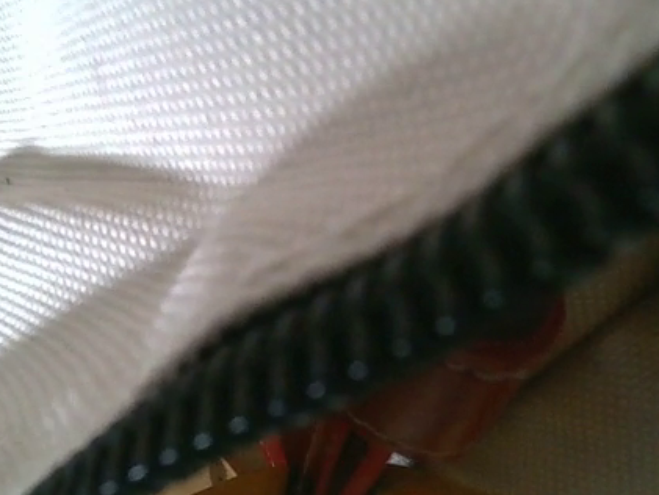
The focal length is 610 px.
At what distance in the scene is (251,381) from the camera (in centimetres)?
6.2

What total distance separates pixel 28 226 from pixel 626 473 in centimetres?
8.7

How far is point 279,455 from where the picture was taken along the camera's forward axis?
0.266ft

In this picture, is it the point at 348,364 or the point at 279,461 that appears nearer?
the point at 348,364

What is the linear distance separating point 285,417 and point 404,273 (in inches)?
0.73

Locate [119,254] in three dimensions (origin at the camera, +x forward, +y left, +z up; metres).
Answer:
(0.078, 0.027, -0.001)

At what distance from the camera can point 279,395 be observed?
2.37 inches

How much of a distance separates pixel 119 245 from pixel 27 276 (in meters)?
0.02

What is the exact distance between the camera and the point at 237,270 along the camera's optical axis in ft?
0.22

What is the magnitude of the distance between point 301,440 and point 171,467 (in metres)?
0.02

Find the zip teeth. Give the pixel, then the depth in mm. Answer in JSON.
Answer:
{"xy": [442, 309], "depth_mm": 56}

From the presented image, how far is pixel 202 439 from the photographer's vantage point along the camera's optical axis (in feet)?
0.20

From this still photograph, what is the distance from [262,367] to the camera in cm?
6.2

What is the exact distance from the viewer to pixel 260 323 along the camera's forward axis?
0.07m

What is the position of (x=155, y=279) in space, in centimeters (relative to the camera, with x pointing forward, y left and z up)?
(7.4, 2.1, -0.4)

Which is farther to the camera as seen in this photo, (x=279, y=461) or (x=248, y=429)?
(x=279, y=461)

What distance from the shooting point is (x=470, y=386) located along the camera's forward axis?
6.8cm
